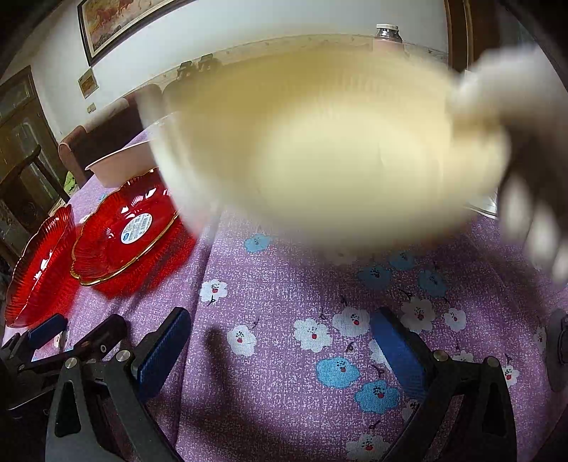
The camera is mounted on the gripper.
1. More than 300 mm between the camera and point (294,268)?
no
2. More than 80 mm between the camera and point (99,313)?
yes
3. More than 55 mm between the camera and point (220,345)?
yes
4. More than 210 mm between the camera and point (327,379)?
no
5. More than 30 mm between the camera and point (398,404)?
yes
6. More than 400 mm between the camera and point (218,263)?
no
